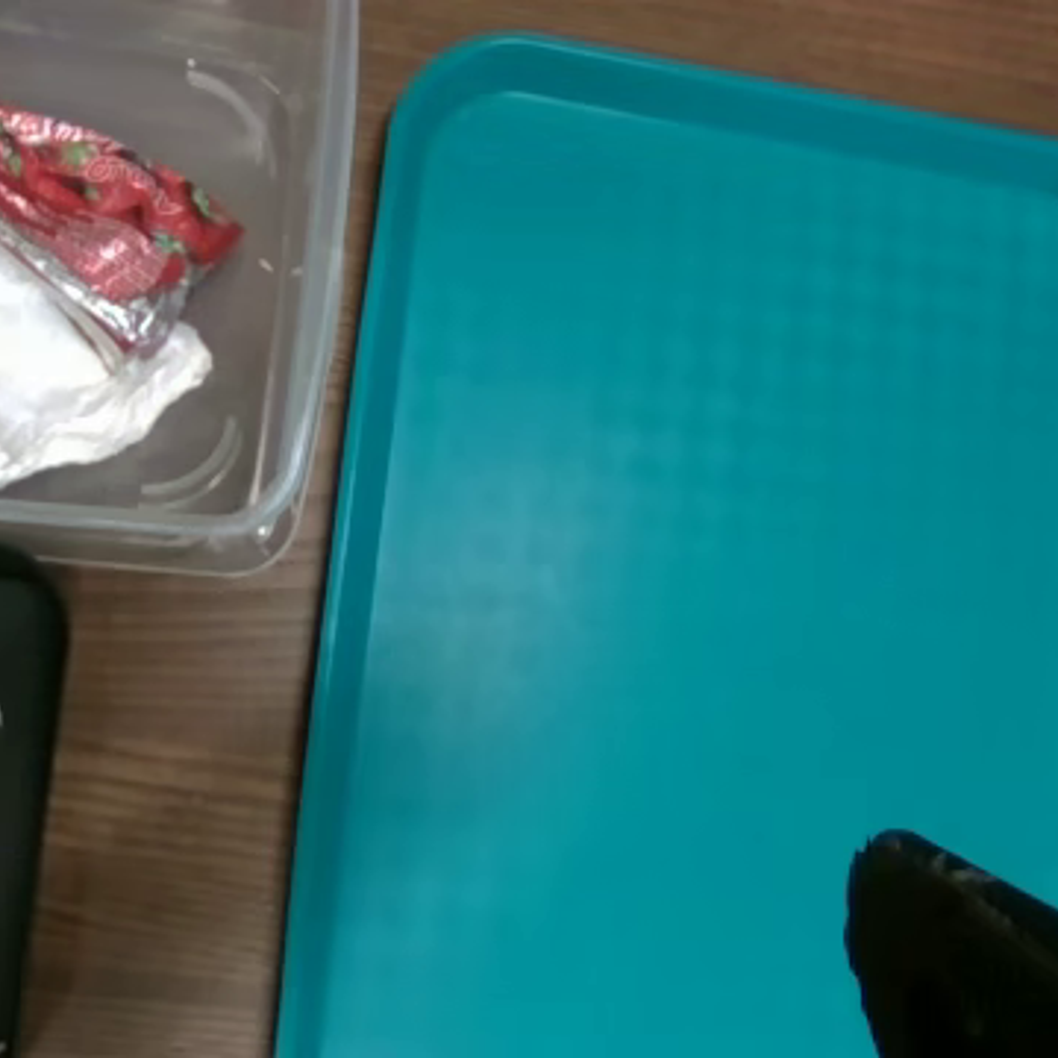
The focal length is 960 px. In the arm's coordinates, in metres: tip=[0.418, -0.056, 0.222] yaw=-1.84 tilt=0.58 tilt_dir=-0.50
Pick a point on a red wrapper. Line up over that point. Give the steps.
Red wrapper: at (92, 210)
Where the gripper would land: (289, 707)
Error right in the picture ≈ -0.064 m
Error up in the picture ≈ 0.150 m
Picture right, in the arm's axes = (cos(yaw), sin(yaw)) = (cos(-1.84), sin(-1.84)) = (-0.266, -0.964)
Picture up, in the arm's axes = (-sin(yaw), cos(yaw)) = (0.964, -0.266)
Move = error right · picture right + error up · picture up = -0.064 · (-0.266, -0.964) + 0.150 · (0.964, -0.266) = (0.162, 0.022) m
Target = tip + move = (0.418, -0.056) + (0.162, 0.022) = (0.580, -0.034) m
Length of the move = √(0.162² + 0.022²) = 0.163 m
Lined up before the move (within 0.02 m)? 0.163 ≥ 0.02, so no
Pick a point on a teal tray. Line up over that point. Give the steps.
Teal tray: at (745, 562)
Where the gripper would land: (289, 707)
Error right in the picture ≈ 0.162 m
Error up in the picture ≈ 0.052 m
Picture right, in the arm's axes = (cos(yaw), sin(yaw)) = (cos(-1.84), sin(-1.84)) = (-0.266, -0.964)
Picture up, in the arm's axes = (-sin(yaw), cos(yaw)) = (0.964, -0.266)
Move = error right · picture right + error up · picture up = 0.162 · (-0.266, -0.964) + 0.052 · (0.964, -0.266) = (0.007, -0.170) m
Target = tip + move = (0.418, -0.056) + (0.007, -0.170) = (0.425, -0.226) m
Length of the move = √(0.007² + (-0.170)²) = 0.170 m
Lined up before the move (within 0.02 m)? 0.170 ≥ 0.02, so no
